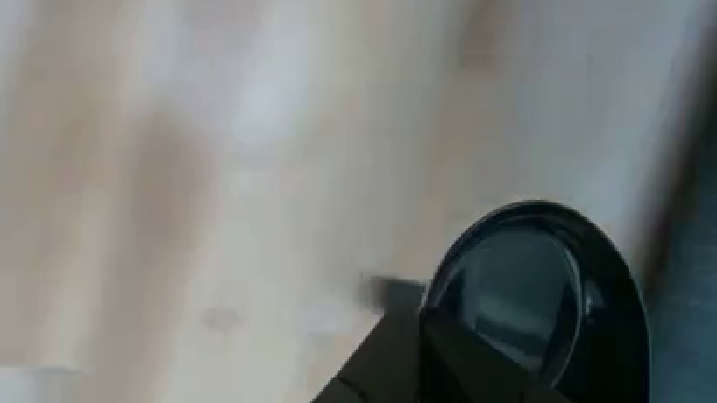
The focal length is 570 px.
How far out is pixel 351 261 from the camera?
0.277 meters

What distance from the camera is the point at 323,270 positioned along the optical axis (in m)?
0.270

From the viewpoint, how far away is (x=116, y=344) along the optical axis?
9.00 inches

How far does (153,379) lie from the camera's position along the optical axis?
0.238 m

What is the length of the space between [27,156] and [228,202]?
2.96 inches

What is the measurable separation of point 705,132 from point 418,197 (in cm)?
25.1

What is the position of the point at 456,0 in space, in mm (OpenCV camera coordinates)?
(47, -97, 281)

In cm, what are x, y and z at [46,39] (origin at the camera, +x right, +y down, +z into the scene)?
(-10.7, -5.6, 20.0)

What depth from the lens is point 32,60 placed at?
0.199 metres

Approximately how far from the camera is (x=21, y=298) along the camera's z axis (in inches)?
8.22

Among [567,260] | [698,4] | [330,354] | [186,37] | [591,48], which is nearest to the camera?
[567,260]

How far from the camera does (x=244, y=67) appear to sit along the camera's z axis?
23.6 centimetres

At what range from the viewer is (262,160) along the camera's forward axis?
0.246 meters

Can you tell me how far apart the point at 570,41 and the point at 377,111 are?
0.131 metres

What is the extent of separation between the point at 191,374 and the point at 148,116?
0.111 meters

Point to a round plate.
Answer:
(539,304)

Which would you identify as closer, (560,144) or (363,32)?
(363,32)

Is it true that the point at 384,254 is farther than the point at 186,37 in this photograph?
Yes
